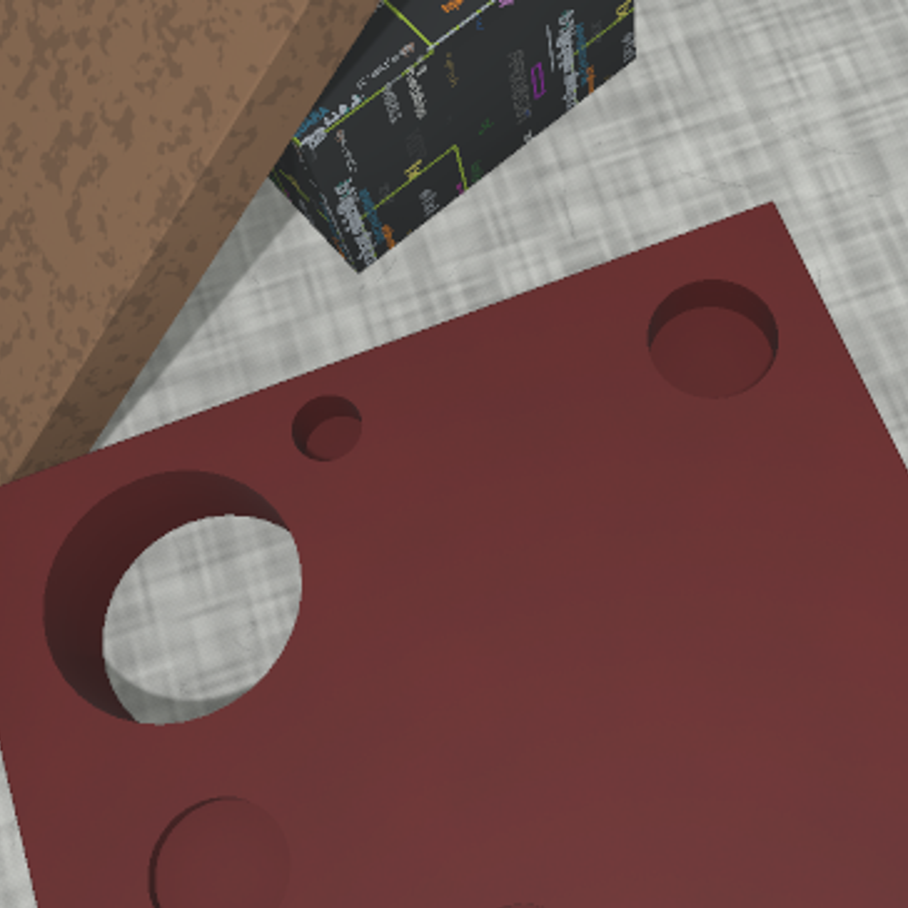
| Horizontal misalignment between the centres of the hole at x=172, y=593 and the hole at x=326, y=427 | 4.3 cm |
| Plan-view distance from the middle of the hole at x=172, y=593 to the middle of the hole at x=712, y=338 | 11.6 cm |
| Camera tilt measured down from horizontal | 68 deg |
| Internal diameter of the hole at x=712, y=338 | 2.6 cm |
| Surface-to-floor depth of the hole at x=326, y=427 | 1.1 cm |
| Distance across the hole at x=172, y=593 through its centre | 5.0 cm |
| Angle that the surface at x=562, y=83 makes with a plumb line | 0 deg |
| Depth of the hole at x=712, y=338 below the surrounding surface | 1.2 cm |
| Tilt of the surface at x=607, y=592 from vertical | 90 deg |
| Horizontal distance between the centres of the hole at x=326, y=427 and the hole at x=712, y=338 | 7.9 cm |
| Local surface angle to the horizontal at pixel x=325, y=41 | 90 deg |
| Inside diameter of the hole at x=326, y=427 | 1.4 cm |
